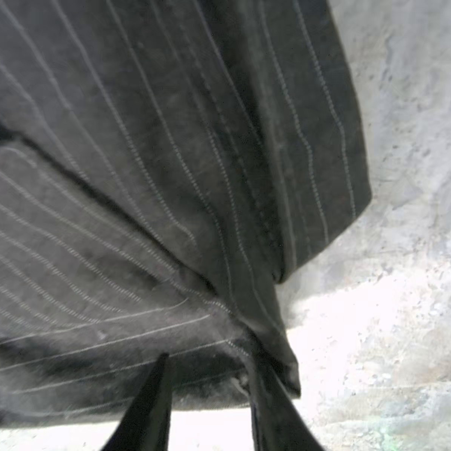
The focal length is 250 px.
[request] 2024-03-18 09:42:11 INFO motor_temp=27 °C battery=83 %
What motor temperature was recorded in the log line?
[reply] 27 °C
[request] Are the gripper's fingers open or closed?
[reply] Open
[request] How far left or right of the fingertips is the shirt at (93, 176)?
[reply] Left by 34 mm
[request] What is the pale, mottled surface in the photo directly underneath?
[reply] A piece of fabric
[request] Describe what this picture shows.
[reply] A dark grey cloth with thin light stripes lies folded and rumpled on a pale, mottled surface, with two dark gripper fingers at the bottom edge.
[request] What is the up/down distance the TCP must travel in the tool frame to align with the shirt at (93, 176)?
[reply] Up by 64 mm
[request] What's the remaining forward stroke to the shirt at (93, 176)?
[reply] About 15 mm
